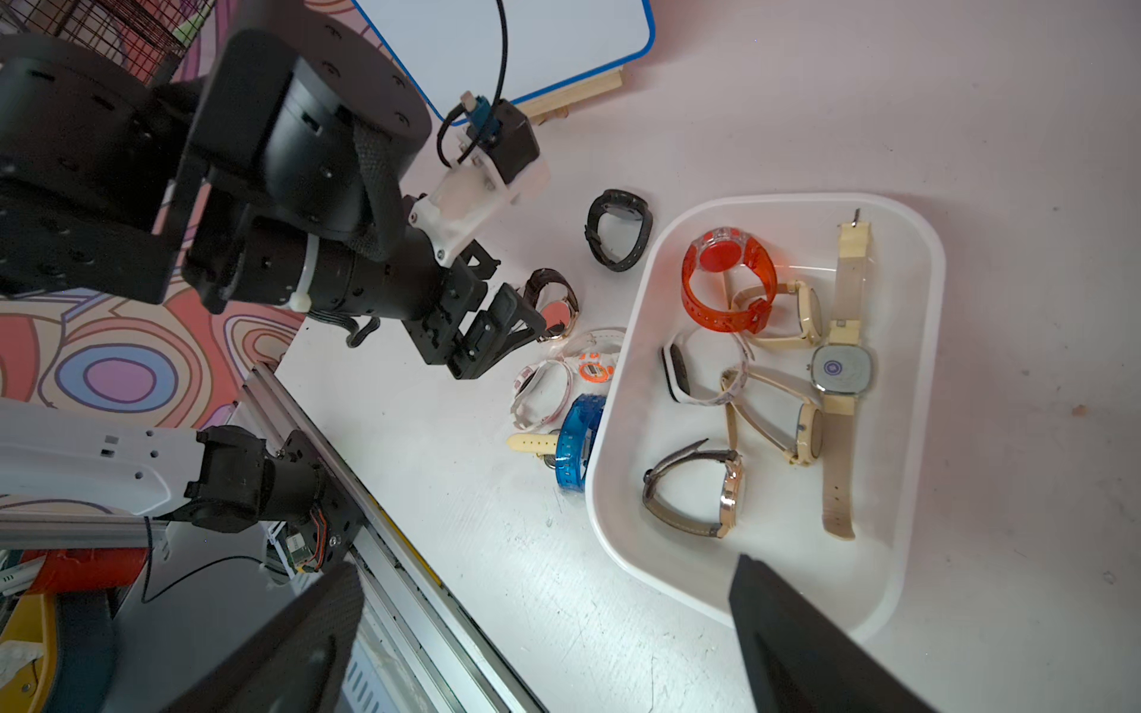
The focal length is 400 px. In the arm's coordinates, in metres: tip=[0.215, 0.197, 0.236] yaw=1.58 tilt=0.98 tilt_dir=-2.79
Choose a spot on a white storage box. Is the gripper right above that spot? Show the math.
White storage box: pixel (850, 575)
Going straight down, the gripper lands at: (698, 565)
Offset right in the picture ≈ 0.085 m
Offset up in the picture ≈ -0.004 m
Picture right, in the arm's axes = (cos(yaw), sin(yaw)) = (cos(1.58), sin(1.58)) = (-0.009, 1.000)
Picture up, in the arm's axes = (-sin(yaw), cos(yaw)) = (-1.000, -0.009)
Move = offset right · picture right + offset up · picture up = 0.085 · (-0.009, 1.000) + (-0.004) · (-1.000, -0.009) = (0.003, 0.085) m
Target = tip + move = (0.215, 0.197) + (0.003, 0.085) = (0.218, 0.282) m
Length of the move = √(0.003² + 0.085²) = 0.085 m
Lined up (within 0.02 m)? 0.085 ≥ 0.02, so no
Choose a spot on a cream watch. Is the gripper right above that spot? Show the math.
Cream watch: pixel (841, 360)
Going straight down, the gripper lands at: (698, 565)
Offset right in the picture ≈ 0.110 m
Offset up in the picture ≈ 0.118 m
Picture right, in the arm's axes = (cos(yaw), sin(yaw)) = (cos(1.58), sin(1.58)) = (-0.009, 1.000)
Picture up, in the arm's axes = (-sin(yaw), cos(yaw)) = (-1.000, -0.009)
Move = offset right · picture right + offset up · picture up = 0.110 · (-0.009, 1.000) + 0.118 · (-1.000, -0.009) = (-0.119, 0.109) m
Target = tip + move = (0.215, 0.197) + (-0.119, 0.109) = (0.096, 0.306) m
Length of the move = √((-0.119)² + 0.109²) = 0.161 m
Lined up (within 0.02 m)? 0.161 ≥ 0.02, so no
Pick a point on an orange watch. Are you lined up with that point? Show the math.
Orange watch: pixel (727, 248)
Going straight down, the gripper lands at: (698, 565)
Offset right in the picture ≈ 0.055 m
Offset up in the picture ≈ 0.205 m
Picture right, in the arm's axes = (cos(yaw), sin(yaw)) = (cos(1.58), sin(1.58)) = (-0.009, 1.000)
Picture up, in the arm's axes = (-sin(yaw), cos(yaw)) = (-1.000, -0.009)
Move = offset right · picture right + offset up · picture up = 0.055 · (-0.009, 1.000) + 0.205 · (-1.000, -0.009) = (-0.205, 0.053) m
Target = tip + move = (0.215, 0.197) + (-0.205, 0.053) = (0.010, 0.250) m
Length of the move = √((-0.205)² + 0.053²) = 0.212 m
Lined up (within 0.02 m)? 0.212 ≥ 0.02, so no
